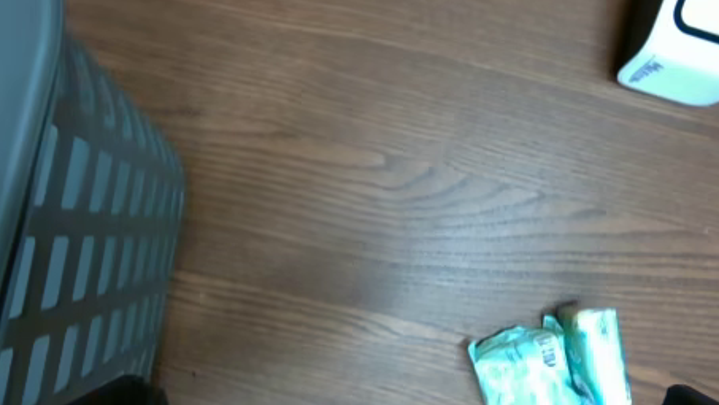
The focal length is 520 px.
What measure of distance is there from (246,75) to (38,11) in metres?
0.279

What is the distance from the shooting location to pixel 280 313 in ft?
1.313

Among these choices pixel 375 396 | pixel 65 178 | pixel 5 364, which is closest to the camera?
pixel 5 364

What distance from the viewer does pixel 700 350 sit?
40.0cm

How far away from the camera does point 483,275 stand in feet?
1.324

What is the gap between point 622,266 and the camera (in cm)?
40.5

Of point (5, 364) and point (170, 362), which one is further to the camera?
point (170, 362)

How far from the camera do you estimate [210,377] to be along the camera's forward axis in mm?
396

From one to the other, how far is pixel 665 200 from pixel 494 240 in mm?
152

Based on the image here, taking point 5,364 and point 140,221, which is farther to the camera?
point 140,221

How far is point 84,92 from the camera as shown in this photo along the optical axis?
20.2 centimetres

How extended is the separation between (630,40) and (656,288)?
20.5cm

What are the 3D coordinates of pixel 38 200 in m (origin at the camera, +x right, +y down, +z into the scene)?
(-0.103, 0.000, 0.175)

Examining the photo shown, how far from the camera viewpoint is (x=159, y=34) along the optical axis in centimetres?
41.7

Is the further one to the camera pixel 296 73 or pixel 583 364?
pixel 296 73

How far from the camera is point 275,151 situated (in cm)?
41.0

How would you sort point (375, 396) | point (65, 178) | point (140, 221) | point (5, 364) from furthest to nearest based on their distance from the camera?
1. point (375, 396)
2. point (140, 221)
3. point (65, 178)
4. point (5, 364)

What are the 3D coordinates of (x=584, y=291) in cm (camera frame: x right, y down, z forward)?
(18.4, 7.3, 40.3)

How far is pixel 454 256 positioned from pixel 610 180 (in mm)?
146

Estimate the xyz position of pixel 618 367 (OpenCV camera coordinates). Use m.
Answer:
(0.186, 0.119, 0.349)

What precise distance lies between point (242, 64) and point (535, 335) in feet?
1.019

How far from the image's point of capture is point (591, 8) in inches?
16.65
